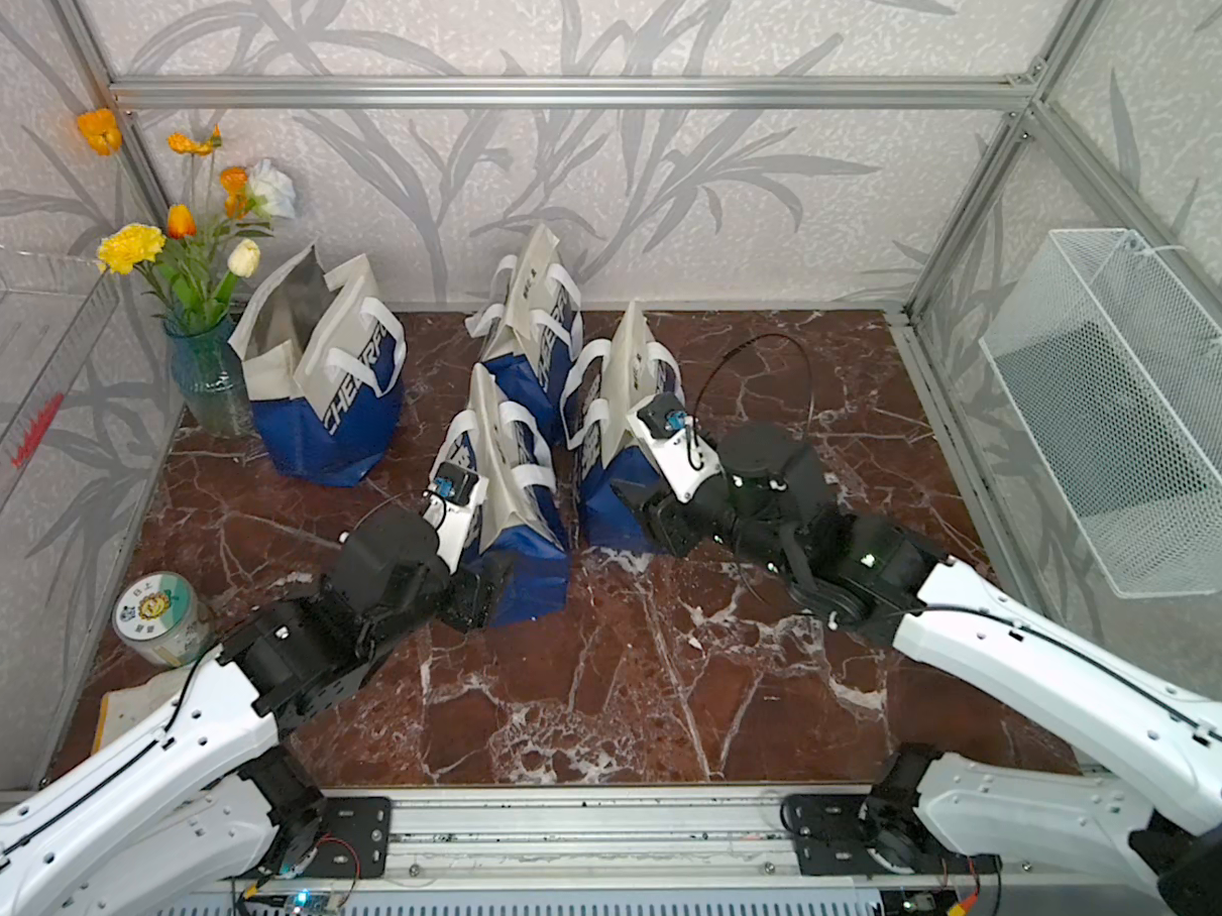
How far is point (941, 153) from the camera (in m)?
1.06
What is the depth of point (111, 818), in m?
0.44
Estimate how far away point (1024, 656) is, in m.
0.47
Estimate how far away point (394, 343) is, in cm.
95.9
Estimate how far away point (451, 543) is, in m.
0.66
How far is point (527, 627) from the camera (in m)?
0.89
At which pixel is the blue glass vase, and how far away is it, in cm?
(208, 370), 98.9 cm
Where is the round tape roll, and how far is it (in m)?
(159, 616), 0.815 m
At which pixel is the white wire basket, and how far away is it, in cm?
(1205, 494), 60.9 cm
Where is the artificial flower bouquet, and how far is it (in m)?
(192, 266), 0.932 m
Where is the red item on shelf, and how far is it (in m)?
(35, 433), 0.684 m
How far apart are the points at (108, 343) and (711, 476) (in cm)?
82.0
